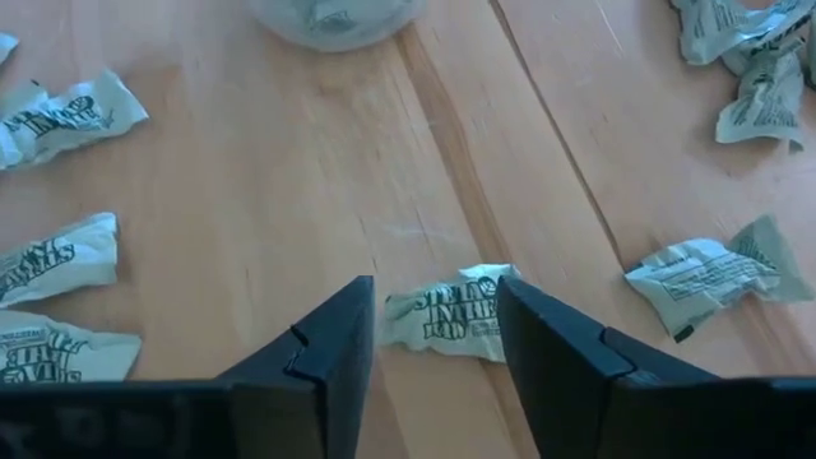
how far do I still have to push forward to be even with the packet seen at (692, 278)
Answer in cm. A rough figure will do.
About 2 cm.
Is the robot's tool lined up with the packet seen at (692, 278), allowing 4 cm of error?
No.
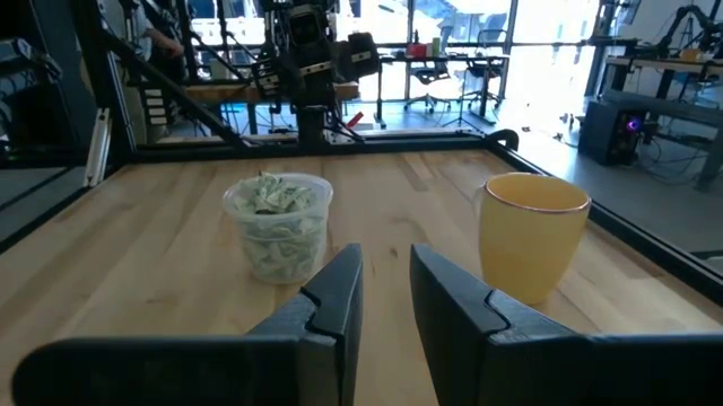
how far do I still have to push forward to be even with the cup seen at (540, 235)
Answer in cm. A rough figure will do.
About 17 cm.
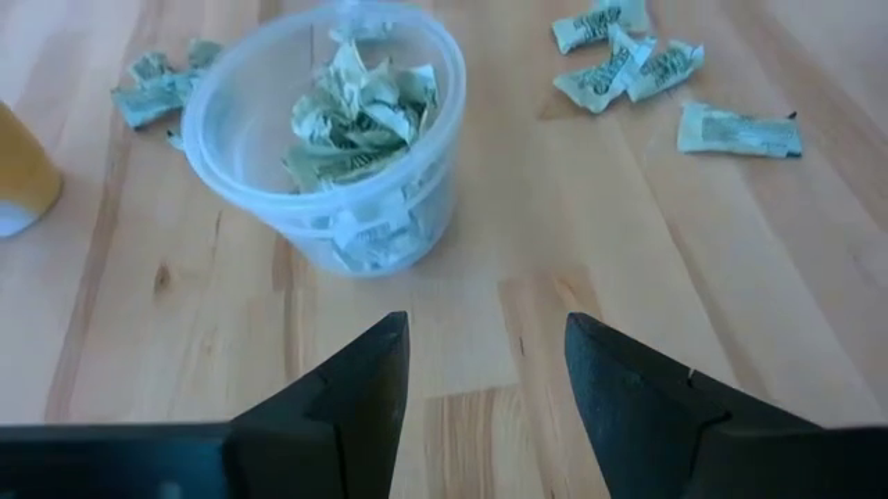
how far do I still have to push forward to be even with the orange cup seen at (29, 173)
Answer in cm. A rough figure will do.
About 15 cm.
